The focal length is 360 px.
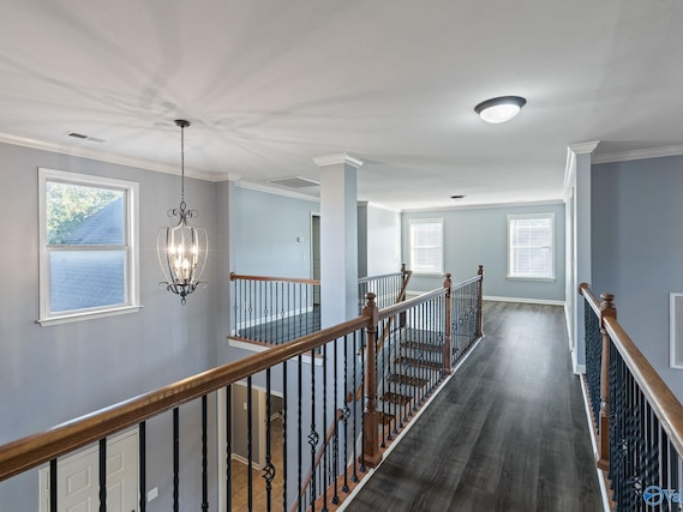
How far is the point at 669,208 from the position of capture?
4.04m

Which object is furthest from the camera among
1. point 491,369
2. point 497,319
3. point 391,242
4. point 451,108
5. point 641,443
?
point 391,242

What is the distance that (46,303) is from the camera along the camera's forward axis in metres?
3.58

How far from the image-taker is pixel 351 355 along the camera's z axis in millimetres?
4239

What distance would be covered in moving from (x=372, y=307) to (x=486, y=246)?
295 inches

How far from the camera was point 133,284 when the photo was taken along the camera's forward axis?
4349 mm

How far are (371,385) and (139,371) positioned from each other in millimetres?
3438

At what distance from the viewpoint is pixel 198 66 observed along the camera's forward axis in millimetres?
2152

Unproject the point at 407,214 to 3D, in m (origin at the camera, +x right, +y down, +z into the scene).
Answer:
(1.81, -1.16, 10.00)

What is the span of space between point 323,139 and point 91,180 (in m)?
2.66

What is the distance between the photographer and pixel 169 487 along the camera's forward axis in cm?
468

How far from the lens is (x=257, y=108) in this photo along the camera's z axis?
2792 millimetres

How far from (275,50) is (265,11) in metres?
0.31

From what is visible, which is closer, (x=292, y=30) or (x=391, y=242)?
(x=292, y=30)

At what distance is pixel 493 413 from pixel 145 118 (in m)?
3.75

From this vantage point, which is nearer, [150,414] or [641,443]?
[150,414]

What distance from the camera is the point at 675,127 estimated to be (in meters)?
3.33

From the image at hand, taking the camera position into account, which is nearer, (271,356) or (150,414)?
(150,414)

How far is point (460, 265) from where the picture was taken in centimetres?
921

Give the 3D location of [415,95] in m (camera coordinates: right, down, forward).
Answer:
(0.53, -1.15, 2.59)

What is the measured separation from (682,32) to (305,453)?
17.0ft

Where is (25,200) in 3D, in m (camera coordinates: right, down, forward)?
(-3.08, -0.54, 3.43)

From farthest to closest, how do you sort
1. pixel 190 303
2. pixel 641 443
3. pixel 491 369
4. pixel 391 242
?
pixel 391 242 > pixel 190 303 > pixel 491 369 > pixel 641 443
